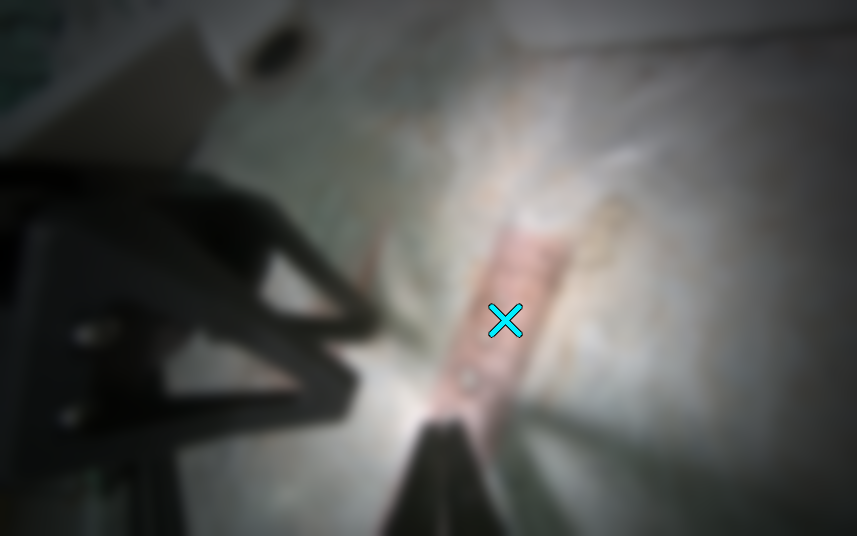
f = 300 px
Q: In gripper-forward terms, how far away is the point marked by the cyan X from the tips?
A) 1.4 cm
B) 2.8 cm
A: B
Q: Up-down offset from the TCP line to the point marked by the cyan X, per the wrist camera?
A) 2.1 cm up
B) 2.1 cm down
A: A
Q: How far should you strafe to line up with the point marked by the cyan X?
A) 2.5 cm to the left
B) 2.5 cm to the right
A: B
